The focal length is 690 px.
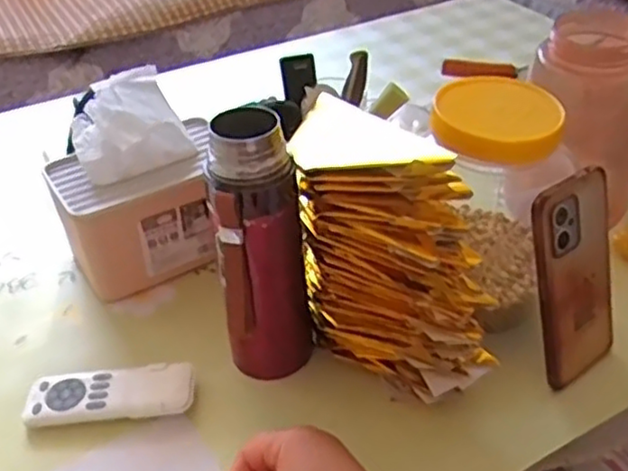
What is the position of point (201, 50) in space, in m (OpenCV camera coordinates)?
(-0.239, -0.395, 1.472)

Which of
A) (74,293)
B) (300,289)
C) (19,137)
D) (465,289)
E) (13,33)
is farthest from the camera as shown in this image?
(13,33)

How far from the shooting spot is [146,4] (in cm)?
144.0

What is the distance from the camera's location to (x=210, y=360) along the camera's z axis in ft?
1.888

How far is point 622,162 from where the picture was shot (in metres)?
0.654

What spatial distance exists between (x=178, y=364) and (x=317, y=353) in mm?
112

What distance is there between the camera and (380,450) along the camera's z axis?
1.719 ft

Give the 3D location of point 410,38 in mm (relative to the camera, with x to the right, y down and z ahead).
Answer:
(151, -307, 1065)

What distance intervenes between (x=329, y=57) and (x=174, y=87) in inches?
12.22

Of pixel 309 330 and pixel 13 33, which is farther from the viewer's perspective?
pixel 13 33

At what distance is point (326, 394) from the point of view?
1.784 feet

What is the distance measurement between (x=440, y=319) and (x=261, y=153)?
16.8cm

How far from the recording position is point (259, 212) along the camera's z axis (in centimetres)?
47.5

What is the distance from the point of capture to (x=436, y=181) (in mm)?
444

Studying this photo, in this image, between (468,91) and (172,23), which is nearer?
(468,91)

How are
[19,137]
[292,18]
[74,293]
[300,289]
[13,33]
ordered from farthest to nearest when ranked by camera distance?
[292,18], [13,33], [19,137], [74,293], [300,289]

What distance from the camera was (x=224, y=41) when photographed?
1.476 meters

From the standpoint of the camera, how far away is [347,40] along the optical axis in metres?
1.090

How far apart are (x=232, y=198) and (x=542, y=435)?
0.942 ft

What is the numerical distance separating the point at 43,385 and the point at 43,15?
1084mm

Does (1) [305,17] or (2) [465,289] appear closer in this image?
(2) [465,289]

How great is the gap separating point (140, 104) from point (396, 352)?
0.327 meters

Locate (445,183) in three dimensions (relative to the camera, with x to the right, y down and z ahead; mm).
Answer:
(85, -34, 442)
